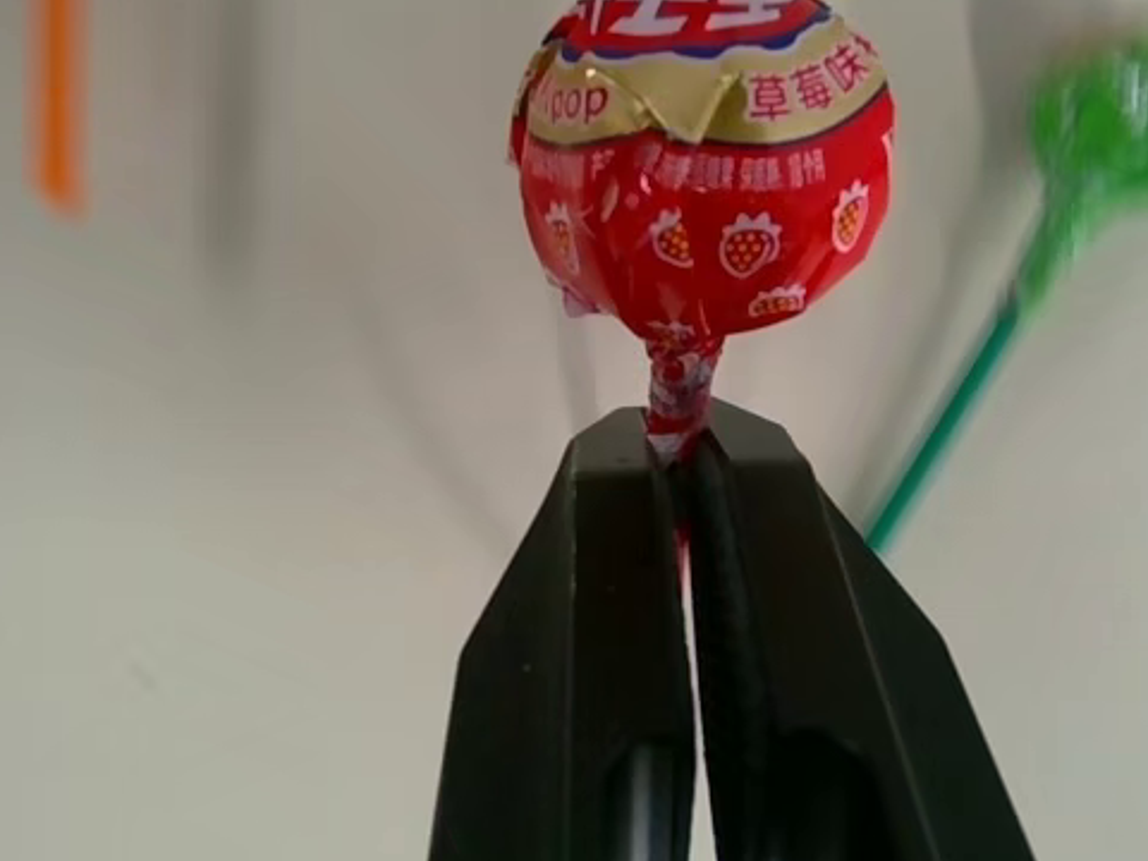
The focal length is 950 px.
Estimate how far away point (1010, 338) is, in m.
0.15
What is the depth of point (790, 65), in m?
0.08
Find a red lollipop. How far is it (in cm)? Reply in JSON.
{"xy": [704, 166], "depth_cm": 7.4}
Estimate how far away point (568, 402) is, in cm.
14.1
